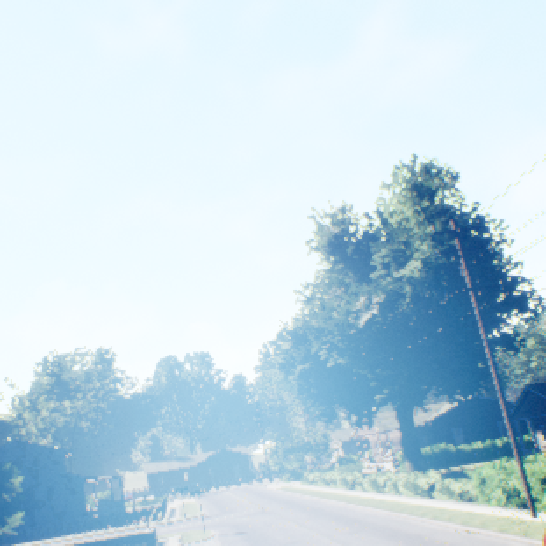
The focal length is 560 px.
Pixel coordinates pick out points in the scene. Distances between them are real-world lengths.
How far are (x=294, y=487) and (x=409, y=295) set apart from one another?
30.5m

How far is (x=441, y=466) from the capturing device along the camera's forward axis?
5674 centimetres

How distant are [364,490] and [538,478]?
22.8 metres

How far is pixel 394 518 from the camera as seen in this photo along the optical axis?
2683cm

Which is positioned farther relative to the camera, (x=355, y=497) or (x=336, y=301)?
(x=336, y=301)

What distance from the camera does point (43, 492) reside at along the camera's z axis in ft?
158

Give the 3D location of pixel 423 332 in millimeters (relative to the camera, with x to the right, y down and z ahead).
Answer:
(9904, 4327, 39551)

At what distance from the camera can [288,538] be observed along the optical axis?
25.0 meters

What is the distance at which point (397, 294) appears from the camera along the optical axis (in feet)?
131

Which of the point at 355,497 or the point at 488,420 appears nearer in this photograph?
the point at 355,497

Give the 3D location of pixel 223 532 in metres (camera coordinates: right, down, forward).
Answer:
(-2.79, 15.04, 30.58)

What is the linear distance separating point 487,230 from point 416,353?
13809 mm

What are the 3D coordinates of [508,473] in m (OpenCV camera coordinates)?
(9.74, 8.57, 24.38)

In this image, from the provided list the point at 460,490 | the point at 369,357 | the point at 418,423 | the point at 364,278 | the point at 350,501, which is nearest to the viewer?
the point at 460,490

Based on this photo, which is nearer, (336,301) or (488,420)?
(336,301)

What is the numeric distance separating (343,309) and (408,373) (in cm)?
828

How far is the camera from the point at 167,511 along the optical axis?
171 ft

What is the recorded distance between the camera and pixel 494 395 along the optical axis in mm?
75924

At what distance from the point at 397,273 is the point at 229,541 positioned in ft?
77.1

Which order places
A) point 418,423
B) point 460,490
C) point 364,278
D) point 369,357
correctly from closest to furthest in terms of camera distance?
1. point 460,490
2. point 369,357
3. point 364,278
4. point 418,423

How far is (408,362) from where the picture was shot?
40.5 meters

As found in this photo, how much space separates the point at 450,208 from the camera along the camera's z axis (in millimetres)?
43560

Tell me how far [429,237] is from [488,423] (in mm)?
30866
